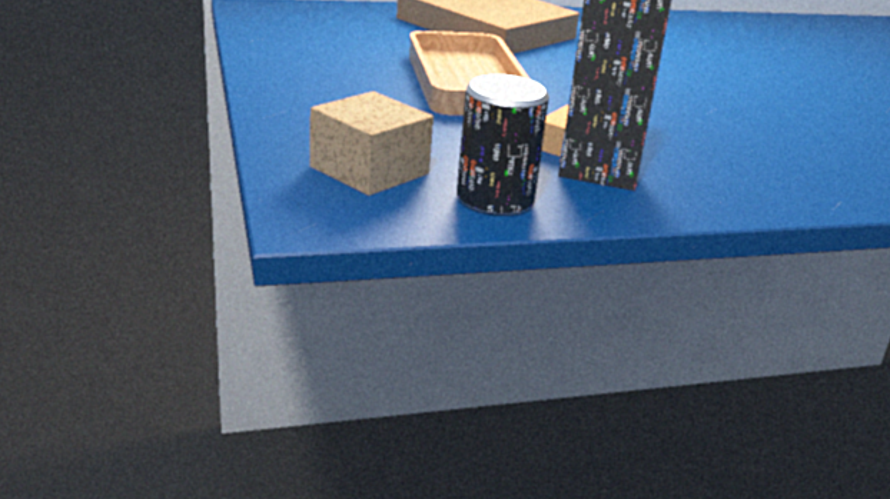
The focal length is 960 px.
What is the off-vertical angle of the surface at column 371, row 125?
89 deg.

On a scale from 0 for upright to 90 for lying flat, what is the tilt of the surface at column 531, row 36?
0 deg.

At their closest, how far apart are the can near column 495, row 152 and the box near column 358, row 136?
4cm.

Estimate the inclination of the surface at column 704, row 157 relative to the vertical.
90 deg.

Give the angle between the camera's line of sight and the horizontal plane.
28 deg.

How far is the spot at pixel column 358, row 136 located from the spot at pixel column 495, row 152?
13cm.

